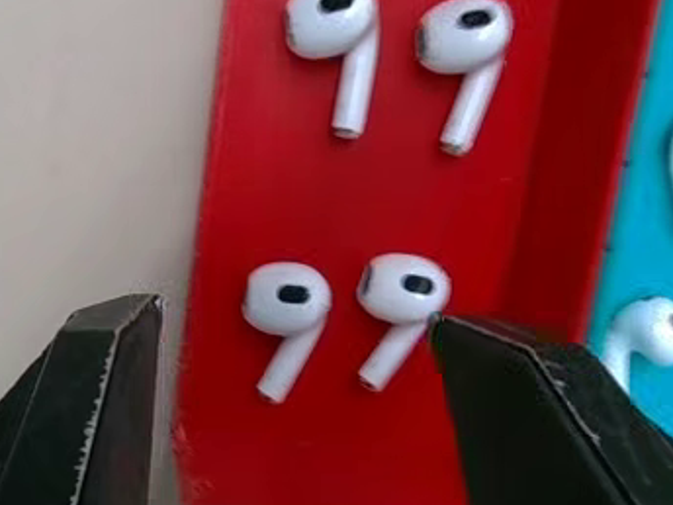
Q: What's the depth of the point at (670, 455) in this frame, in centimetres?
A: Approximately 7.1 centimetres.
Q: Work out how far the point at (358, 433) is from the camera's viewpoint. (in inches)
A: I'd say 6.8 inches.
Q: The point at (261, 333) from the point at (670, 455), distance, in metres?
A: I'd say 0.103 metres.
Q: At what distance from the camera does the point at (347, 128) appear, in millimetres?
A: Roughly 155 millimetres from the viewpoint.
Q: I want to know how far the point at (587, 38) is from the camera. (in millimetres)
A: It's roughly 160 millimetres from the lens.
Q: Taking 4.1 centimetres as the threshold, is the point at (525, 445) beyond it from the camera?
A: Yep.
